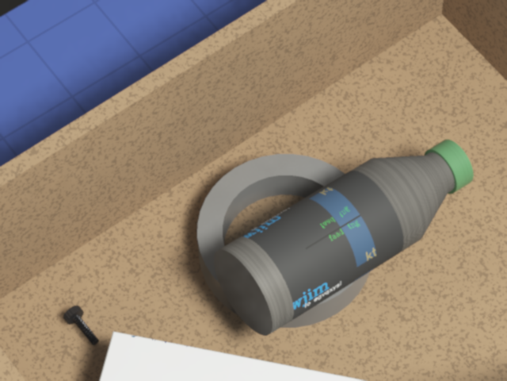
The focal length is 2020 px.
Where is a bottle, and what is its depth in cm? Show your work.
Pixel: (337, 235)
Opposite edges: (229, 301), (466, 155)
Size in the image = √((466 − 229)² + (301 − 155)²) = 278 px
Physical size ≈ 16.4 cm
Depth = focal length × physical size / size in the image = 2020 × 16.4 / 278 = 119.2 cm
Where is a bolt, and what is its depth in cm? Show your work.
Pixel: (76, 318)
Opposite edges: (68, 309), (98, 340)
Size in the image = √((98 − 68)² + (340 − 309)²) = 43 px
Physical size ≈ 2.6 cm
Depth = focal length × physical size / size in the image = 2020 × 2.6 / 43 = 122.1 cm
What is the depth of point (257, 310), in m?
1.138
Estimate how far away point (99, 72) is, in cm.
129.6
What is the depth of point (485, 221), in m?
1.235
